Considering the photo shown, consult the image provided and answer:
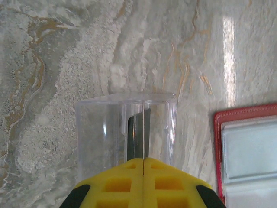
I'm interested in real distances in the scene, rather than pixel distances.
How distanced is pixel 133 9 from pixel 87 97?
99 millimetres

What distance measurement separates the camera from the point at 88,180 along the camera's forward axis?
0.218 ft

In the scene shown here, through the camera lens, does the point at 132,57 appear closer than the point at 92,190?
No

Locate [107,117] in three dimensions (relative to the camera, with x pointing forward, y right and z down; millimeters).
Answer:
(181, -35, 14)

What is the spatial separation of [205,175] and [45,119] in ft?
0.613

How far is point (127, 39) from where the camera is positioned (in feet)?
0.554

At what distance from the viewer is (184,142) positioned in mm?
186

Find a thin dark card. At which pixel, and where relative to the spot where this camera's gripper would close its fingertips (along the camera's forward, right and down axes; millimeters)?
(140,135), offset (39, -2, -11)

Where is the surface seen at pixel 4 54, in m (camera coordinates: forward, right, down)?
(0.169, -0.137, -0.050)

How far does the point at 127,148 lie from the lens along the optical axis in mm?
133

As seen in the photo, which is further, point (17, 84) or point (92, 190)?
point (17, 84)

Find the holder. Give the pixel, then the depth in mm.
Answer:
[247,151], 179 mm

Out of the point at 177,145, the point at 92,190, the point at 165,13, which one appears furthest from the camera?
the point at 177,145

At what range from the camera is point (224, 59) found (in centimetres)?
17.3

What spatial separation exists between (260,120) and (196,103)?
0.068m

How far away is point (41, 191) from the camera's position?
0.193 meters

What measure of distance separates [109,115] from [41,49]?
0.314 ft

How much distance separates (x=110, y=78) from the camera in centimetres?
17.5

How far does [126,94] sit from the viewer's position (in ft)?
0.577
